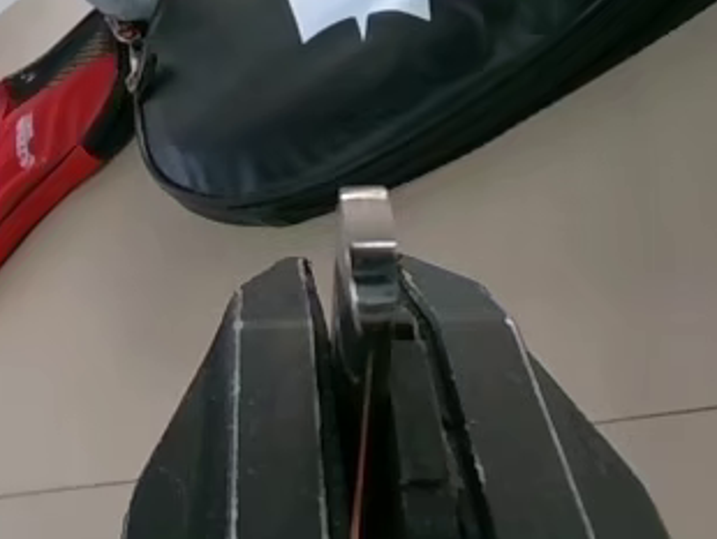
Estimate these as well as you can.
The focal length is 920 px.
Q1. I'd like the distance from the camera to the spot at (x=521, y=10).
1: 26.4 cm
2: 14.1 cm
A1. 1

Q2. Along the viewing direction, how far away is the spot at (x=572, y=5)?
1: 10.8 cm
2: 25.3 cm
3: 16.5 cm
A2. 2

Q3. what is distance of the spot at (x=324, y=72) to the camera
1: 50.7 cm
2: 31.8 cm
A3. 2

Q4. How far is the spot at (x=341, y=355) from me, looking through this camera?
1: 43.1 cm
2: 24.3 cm
3: 13.7 cm
4: 7.7 cm
A4. 4

Q5. please estimate depth for the spot at (x=581, y=153)
1: 40.3 cm
2: 59.6 cm
3: 27.2 cm
4: 88.2 cm
A5. 3

Q6. Not the pixel distance, the real one: how far is the spot at (x=341, y=355) from the spot at (x=324, y=72)?
1: 54.9 cm
2: 119.5 cm
3: 25.3 cm
4: 260.1 cm
A6. 3

Q7. Check: the spot at (x=26, y=526) nearer than 30 cm to camera?
1: No
2: Yes
A7. 1

Q8. Roughly how far is the spot at (x=572, y=5) from the spot at (x=26, y=526) in the actual scene?
1: 28.0 cm
2: 161.3 cm
3: 50.2 cm
4: 90.0 cm
A8. 1

